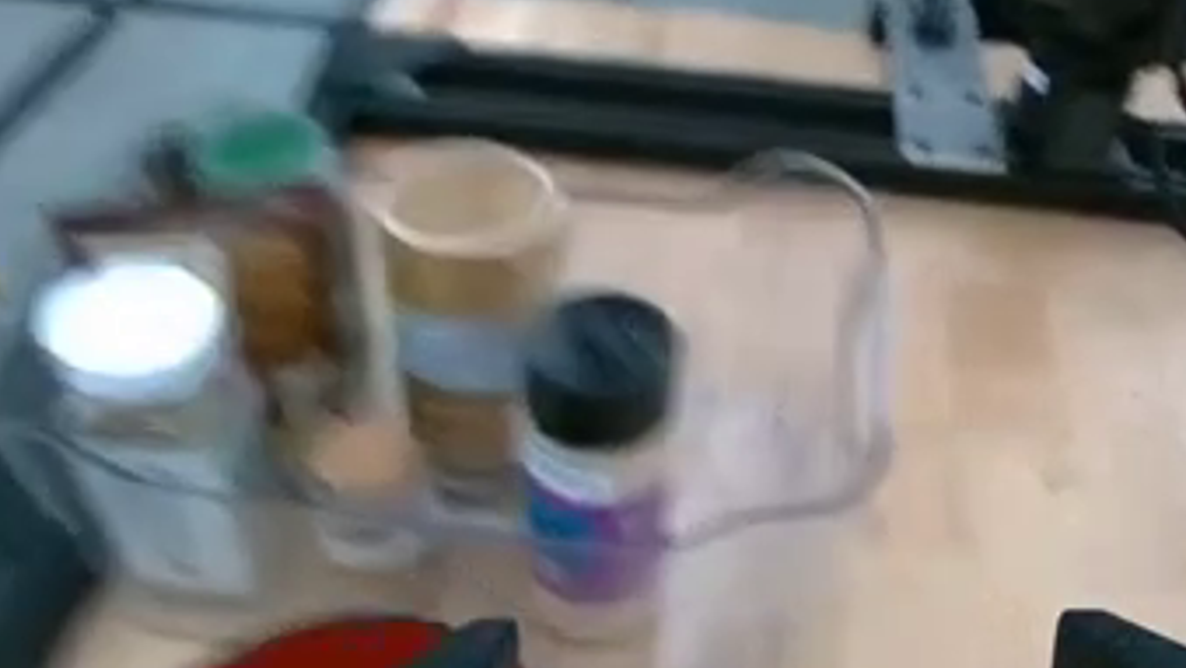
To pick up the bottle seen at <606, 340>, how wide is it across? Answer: 0.041 m
